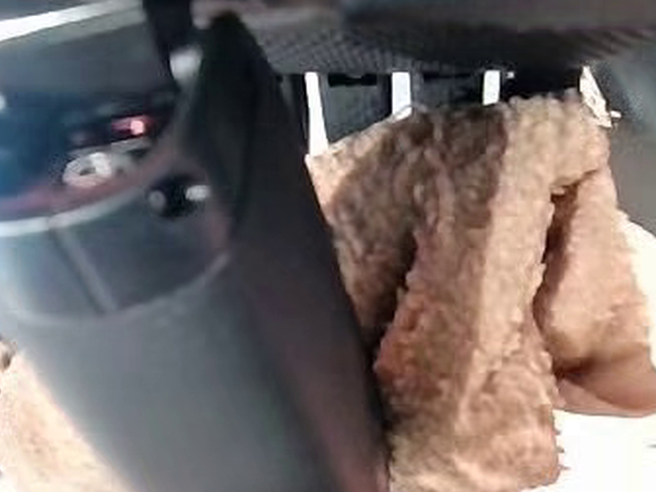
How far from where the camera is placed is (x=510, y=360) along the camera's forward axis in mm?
97

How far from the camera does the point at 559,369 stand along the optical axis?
0.105m

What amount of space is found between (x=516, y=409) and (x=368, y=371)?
26 mm

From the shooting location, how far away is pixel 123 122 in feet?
0.208

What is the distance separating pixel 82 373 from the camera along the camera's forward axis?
0.070 meters

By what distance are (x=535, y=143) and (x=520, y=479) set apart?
0.183 feet

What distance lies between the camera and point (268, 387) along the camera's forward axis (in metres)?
0.079

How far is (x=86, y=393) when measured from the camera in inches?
2.82

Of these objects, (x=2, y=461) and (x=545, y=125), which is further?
(x=2, y=461)

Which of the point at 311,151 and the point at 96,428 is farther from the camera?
the point at 311,151

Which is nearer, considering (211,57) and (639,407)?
(211,57)

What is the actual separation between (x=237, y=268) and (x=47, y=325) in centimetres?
2.0

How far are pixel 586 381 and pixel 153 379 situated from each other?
0.243ft

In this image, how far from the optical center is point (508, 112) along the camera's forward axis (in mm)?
95

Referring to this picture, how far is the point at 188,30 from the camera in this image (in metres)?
0.061

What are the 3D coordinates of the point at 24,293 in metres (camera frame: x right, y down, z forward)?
(-0.030, 0.005, 0.062)

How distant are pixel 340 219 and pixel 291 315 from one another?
0.100ft

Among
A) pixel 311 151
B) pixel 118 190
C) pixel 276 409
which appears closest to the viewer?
pixel 118 190

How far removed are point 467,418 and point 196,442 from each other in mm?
44

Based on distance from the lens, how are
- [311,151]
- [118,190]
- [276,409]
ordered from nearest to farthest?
[118,190]
[276,409]
[311,151]

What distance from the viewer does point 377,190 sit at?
10.3cm

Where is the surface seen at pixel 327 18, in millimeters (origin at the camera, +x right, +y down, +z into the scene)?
(0, -25, 65)

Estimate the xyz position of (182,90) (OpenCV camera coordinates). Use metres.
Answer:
(-0.015, -0.016, 0.061)
